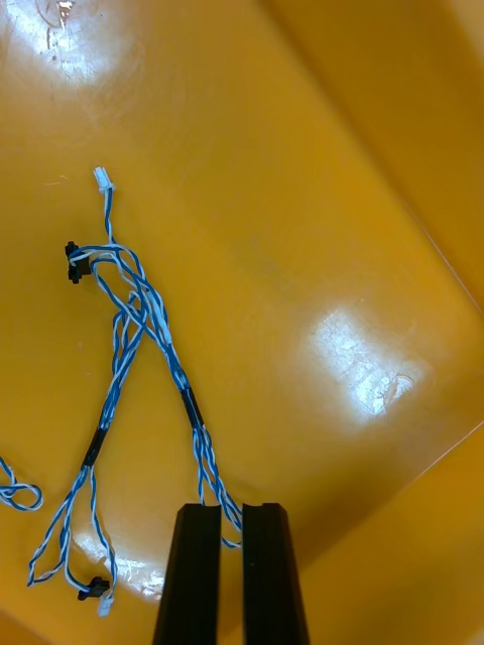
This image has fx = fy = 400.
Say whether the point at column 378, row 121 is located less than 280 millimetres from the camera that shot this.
yes

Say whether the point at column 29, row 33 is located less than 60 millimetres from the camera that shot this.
no

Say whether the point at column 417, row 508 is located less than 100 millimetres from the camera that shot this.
no

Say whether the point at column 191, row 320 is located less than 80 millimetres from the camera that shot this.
no

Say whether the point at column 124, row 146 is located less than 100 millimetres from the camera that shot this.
no

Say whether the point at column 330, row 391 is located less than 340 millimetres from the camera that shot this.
yes

